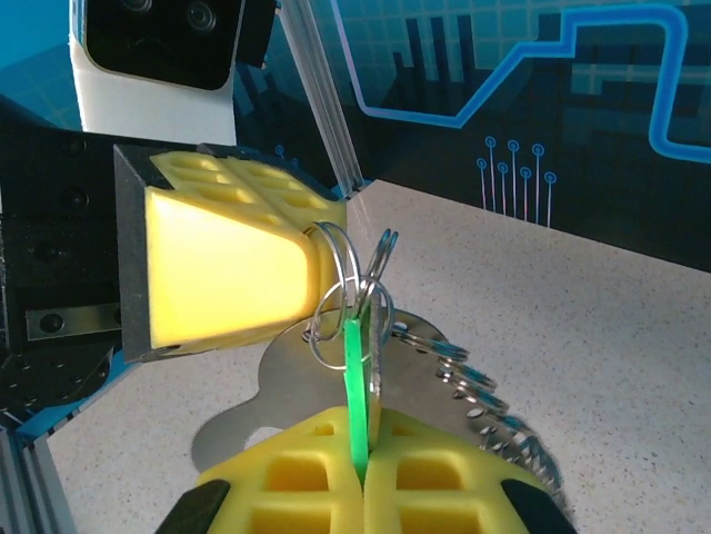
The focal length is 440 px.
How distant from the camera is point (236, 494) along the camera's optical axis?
0.060 meters

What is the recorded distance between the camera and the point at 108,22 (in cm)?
12.3

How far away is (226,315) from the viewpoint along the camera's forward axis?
0.289ft

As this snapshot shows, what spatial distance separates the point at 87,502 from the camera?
51.7 cm

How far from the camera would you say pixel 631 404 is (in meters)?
0.431

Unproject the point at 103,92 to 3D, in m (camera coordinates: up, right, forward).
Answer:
(0.055, -0.079, 0.134)

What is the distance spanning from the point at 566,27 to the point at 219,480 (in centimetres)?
56.1

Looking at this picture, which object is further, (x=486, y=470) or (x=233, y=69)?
(x=233, y=69)

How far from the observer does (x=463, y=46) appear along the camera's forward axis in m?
0.570

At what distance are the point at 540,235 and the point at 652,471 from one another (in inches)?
13.65

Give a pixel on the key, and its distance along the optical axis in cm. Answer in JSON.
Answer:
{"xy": [356, 373], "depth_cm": 6.8}

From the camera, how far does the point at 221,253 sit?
8.6 centimetres

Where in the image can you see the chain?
[489,406]

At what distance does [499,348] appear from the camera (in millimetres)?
519

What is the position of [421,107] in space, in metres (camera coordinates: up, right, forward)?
(0.260, 0.102, 0.687)

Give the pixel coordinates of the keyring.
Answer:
(350, 274)

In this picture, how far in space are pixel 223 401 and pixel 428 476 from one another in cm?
55.5

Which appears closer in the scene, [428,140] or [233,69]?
[233,69]

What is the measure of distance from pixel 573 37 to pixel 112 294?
528mm

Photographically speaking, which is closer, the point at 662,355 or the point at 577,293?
the point at 662,355
